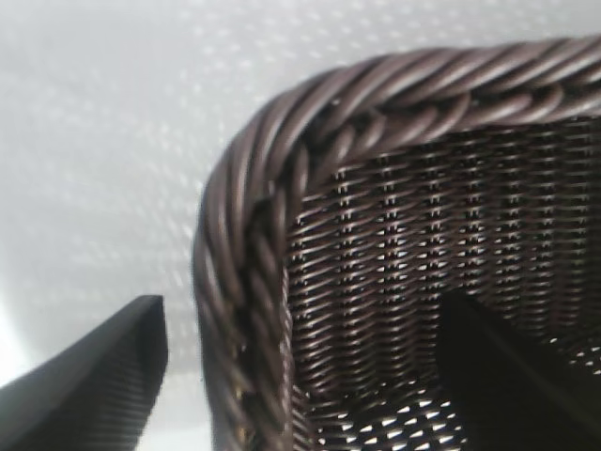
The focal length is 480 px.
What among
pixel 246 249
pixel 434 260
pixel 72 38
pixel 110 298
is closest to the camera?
pixel 246 249

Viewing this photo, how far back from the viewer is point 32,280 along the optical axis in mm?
194

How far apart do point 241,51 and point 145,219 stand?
0.080 m

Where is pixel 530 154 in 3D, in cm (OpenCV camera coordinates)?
(11.0, -2.9, 24.0)

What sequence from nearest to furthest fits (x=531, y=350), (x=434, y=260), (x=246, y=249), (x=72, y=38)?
1. (x=531, y=350)
2. (x=246, y=249)
3. (x=72, y=38)
4. (x=434, y=260)

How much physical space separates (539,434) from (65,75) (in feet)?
0.602

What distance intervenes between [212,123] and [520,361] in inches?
5.97

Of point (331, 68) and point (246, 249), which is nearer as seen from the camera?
point (246, 249)

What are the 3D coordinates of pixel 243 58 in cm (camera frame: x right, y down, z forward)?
(-2.6, -6.3, 19.9)

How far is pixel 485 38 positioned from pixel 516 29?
0.055 feet

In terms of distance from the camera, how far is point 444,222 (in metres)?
0.234

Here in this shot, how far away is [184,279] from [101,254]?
0.117ft

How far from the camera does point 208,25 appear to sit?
0.191 metres

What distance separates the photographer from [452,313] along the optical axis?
11.3 cm

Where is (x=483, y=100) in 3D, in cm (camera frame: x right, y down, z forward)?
(5.1, -3.3, 14.1)

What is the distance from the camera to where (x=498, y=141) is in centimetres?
23.3

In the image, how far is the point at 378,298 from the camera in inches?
9.18

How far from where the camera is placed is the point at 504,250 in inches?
9.57

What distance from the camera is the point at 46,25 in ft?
0.571

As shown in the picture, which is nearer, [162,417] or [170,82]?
[170,82]

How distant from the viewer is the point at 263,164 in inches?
4.86

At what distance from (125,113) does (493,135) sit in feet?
0.538
